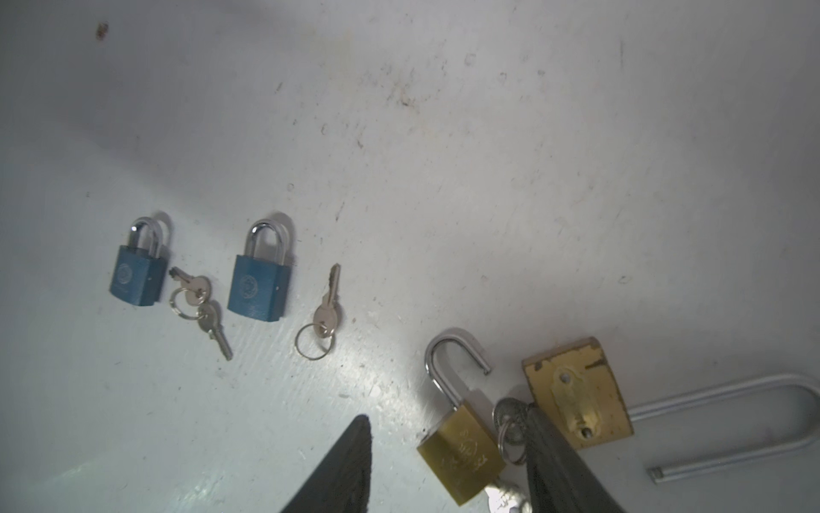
If the brass padlock near (x=459, y=447) is to end up where the silver key near (x=326, y=317) is now, must it go right or left in the camera view?
Answer: left
If x were measured rightward from the left edge, which of the blue padlock near (x=260, y=280) and the image centre would have the higher x, the centre or the object?
Answer: the centre
Does the silver key near (x=326, y=317) sit sideways between the brass padlock near (x=459, y=447) and the image's left edge?
Answer: yes
From the camera's view, which side of the blue padlock near (x=260, y=280), left or right, is nearer to the gripper?
Answer: right
